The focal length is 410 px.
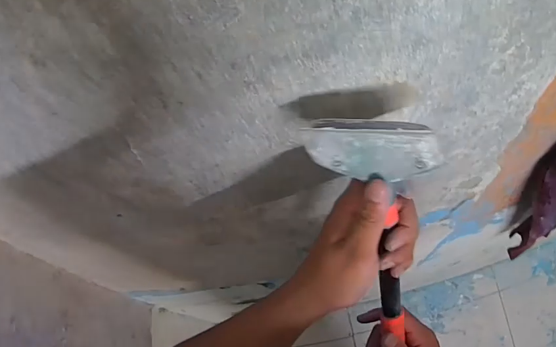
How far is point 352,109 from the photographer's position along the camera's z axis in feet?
1.092

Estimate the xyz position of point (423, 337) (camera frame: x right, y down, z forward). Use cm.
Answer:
(14.9, 18.1, 38.9)

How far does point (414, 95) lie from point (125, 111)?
236 millimetres

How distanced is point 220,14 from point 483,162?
40.7 centimetres

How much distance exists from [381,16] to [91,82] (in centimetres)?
20.4

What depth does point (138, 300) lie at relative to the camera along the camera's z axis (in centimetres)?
93.9

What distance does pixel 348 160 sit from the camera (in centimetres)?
29.1

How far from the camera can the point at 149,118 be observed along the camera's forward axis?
308 mm

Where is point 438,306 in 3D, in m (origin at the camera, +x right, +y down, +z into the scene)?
(0.615, 0.545, 1.451)

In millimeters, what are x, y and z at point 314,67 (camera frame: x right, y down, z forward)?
(26, -75, 278)

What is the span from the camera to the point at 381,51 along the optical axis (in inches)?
10.68

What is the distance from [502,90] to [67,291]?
77.0cm

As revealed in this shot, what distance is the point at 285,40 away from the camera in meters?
0.250

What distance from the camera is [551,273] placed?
4.593ft

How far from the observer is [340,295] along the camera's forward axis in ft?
0.985

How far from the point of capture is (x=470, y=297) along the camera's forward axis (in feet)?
4.720
